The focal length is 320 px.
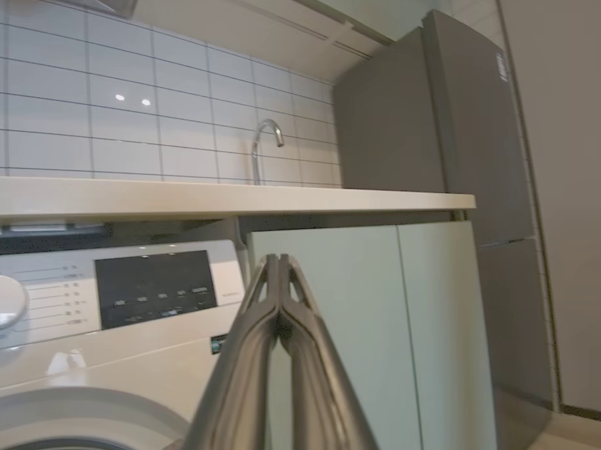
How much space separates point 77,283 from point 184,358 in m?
0.161

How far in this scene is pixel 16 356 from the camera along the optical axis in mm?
296

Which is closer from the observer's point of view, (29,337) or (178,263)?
(29,337)

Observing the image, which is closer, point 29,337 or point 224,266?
point 29,337

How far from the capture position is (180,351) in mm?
401

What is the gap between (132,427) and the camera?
1.124ft

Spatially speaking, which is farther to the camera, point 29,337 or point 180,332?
point 180,332

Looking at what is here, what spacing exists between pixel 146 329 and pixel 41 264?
0.144 meters

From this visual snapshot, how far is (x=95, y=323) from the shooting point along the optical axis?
354 millimetres

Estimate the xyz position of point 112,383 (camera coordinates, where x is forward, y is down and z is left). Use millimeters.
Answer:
(343, 182, 213)

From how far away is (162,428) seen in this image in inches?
14.23

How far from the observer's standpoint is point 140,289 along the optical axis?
39.6cm

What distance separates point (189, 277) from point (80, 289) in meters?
0.134

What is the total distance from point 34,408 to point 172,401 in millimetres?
142

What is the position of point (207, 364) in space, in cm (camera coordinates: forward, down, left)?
(41.7, 18.8, 12.5)

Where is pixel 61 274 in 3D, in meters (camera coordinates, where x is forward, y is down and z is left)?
(0.345, 0.059, 0.280)

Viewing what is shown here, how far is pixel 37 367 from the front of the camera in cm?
30.5

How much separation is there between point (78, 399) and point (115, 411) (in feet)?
0.138

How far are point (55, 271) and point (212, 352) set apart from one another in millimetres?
220

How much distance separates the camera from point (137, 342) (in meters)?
0.374

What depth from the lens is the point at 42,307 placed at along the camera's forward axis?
1.066 feet
